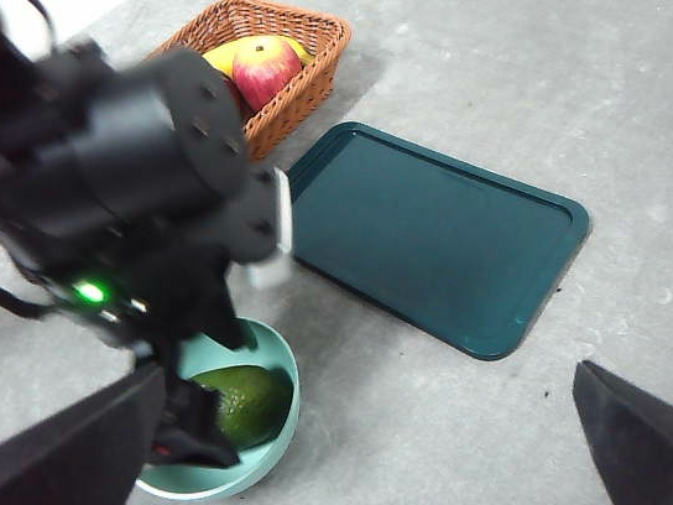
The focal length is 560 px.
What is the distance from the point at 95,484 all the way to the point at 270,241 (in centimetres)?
16.3

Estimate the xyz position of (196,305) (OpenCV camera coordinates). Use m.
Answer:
(-0.067, 0.025, 0.272)

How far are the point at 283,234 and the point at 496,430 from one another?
0.672 ft

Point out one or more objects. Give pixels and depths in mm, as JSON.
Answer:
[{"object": "dark teal tray", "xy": [439, 233], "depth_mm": 465}]

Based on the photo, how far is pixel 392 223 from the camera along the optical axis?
48.2 centimetres

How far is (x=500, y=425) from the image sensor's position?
0.365 meters

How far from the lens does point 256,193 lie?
25.9 centimetres

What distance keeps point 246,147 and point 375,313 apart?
219 millimetres

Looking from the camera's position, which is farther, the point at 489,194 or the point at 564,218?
the point at 489,194

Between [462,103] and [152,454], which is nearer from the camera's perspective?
[152,454]

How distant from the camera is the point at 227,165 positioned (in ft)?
0.754

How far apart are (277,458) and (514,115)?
15.17 inches

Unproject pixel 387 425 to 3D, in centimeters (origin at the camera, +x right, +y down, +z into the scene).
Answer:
(3.5, 11.8, 38.1)

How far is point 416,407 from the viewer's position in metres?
0.384

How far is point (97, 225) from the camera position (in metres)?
0.225

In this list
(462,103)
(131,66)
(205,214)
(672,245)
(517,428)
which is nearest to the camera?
(131,66)

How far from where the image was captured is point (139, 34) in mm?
766

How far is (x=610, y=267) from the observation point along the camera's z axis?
41.8 cm
